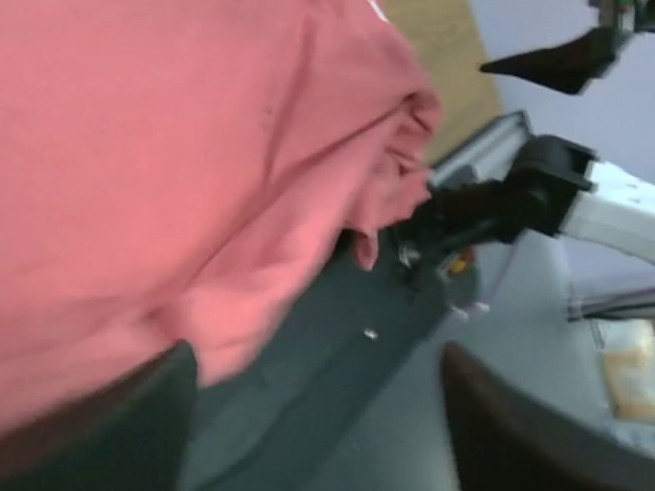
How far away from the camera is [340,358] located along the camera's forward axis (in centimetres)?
46.0

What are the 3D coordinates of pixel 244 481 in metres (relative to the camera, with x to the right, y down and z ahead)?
(-0.052, 0.148, 0.371)

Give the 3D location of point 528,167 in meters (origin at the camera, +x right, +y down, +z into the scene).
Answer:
(0.172, -0.066, 0.511)

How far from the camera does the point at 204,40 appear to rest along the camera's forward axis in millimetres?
405

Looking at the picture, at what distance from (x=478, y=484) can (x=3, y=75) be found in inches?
11.87

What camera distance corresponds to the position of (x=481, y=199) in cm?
55.6

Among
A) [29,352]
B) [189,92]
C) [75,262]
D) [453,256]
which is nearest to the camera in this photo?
[29,352]

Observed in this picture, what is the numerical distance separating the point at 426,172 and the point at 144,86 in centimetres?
30.8

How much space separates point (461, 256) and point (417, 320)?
0.111 metres

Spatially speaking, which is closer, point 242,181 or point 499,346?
point 242,181

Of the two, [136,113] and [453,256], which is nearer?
[136,113]

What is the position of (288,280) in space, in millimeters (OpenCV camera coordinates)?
(-26, 24, 407)

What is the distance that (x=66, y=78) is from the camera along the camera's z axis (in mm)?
324

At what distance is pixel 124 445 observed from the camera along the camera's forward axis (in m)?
0.090

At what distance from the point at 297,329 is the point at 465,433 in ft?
1.097

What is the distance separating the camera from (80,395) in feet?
0.989

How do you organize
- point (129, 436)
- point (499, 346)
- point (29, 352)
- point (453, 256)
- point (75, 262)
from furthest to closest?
point (499, 346), point (453, 256), point (75, 262), point (29, 352), point (129, 436)

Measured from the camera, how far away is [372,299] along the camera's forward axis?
0.503m

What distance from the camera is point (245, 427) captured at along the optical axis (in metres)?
0.379

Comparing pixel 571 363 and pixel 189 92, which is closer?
pixel 189 92

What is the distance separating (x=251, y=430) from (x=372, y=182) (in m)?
0.243

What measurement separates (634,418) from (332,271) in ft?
2.485

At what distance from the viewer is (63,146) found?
31.7 cm
